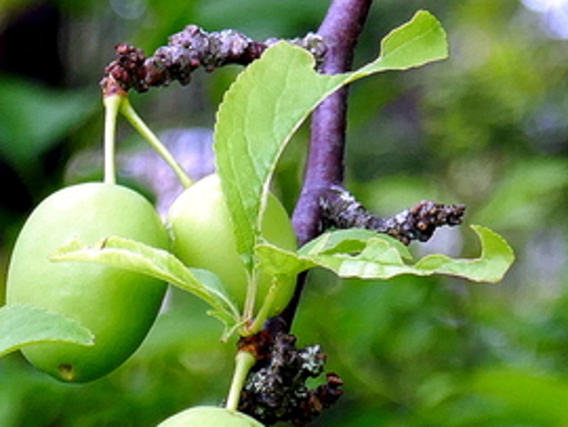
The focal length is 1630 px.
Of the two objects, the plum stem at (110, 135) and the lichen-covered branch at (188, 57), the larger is the lichen-covered branch.
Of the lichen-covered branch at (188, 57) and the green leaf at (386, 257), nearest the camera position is the green leaf.
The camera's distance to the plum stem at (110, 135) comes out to 11 inches.
